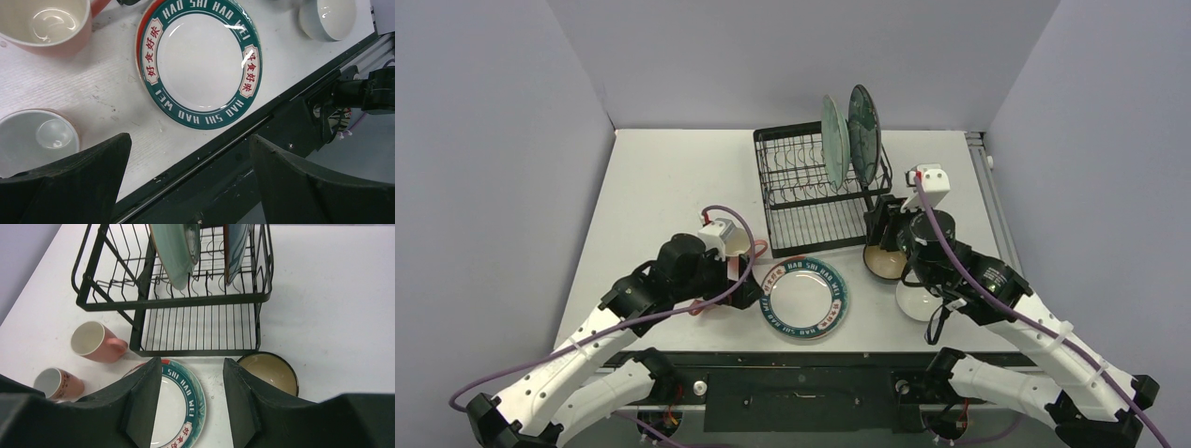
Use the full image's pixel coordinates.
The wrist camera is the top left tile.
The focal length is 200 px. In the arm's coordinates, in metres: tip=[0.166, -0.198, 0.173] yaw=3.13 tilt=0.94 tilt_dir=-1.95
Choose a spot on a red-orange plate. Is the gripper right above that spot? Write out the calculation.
Red-orange plate: pixel (141, 33)
Spot straight below the gripper: (144, 121)
Error right in the image ≈ -0.010 m
Error up in the image ≈ 0.118 m
Image right, in the arm's axes = (cos(yaw), sin(yaw)) = (cos(3.13), sin(3.13)) = (-1.000, 0.012)
Image up, in the arm's axes = (-sin(yaw), cos(yaw)) = (-0.012, -1.000)
Move = error right × image right + error up × image up = -0.010 × (-1.000, 0.012) + 0.118 × (-0.012, -1.000) = (0.009, -0.118) m
Target = tip + move = (0.166, -0.198) + (0.009, -0.118) = (0.175, -0.316) m
Length of the move = √(0.009² + (-0.118)²) = 0.118 m
Lined up (within 0.02 m)? 0.118 ≥ 0.02, so no
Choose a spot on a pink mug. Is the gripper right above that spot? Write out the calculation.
Pink mug: pixel (46, 23)
Spot straight below the gripper: (144, 121)
Error right in the image ≈ -0.118 m
Error up in the image ≈ 0.122 m
Image right, in the arm's axes = (cos(yaw), sin(yaw)) = (cos(3.13), sin(3.13)) = (-1.000, 0.012)
Image up, in the arm's axes = (-sin(yaw), cos(yaw)) = (-0.012, -1.000)
Move = error right × image right + error up × image up = -0.118 × (-1.000, 0.012) + 0.122 × (-0.012, -1.000) = (0.117, -0.123) m
Target = tip + move = (0.166, -0.198) + (0.117, -0.123) = (0.283, -0.321) m
Length of the move = √(0.117² + (-0.123)²) = 0.170 m
Lined up (within 0.02 m)? 0.170 ≥ 0.02, so no
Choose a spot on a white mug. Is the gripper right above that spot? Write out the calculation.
White mug: pixel (34, 140)
Spot straight below the gripper: (144, 121)
Error right in the image ≈ -0.133 m
Error up in the image ≈ -0.020 m
Image right, in the arm's axes = (cos(yaw), sin(yaw)) = (cos(3.13), sin(3.13)) = (-1.000, 0.012)
Image up, in the arm's axes = (-sin(yaw), cos(yaw)) = (-0.012, -1.000)
Move = error right × image right + error up × image up = -0.133 × (-1.000, 0.012) + (-0.020) × (-0.012, -1.000) = (0.133, 0.018) m
Target = tip + move = (0.166, -0.198) + (0.133, 0.018) = (0.299, -0.180) m
Length of the move = √(0.133² + 0.018²) = 0.134 m
Lined up (within 0.02 m)? 0.134 ≥ 0.02, so no
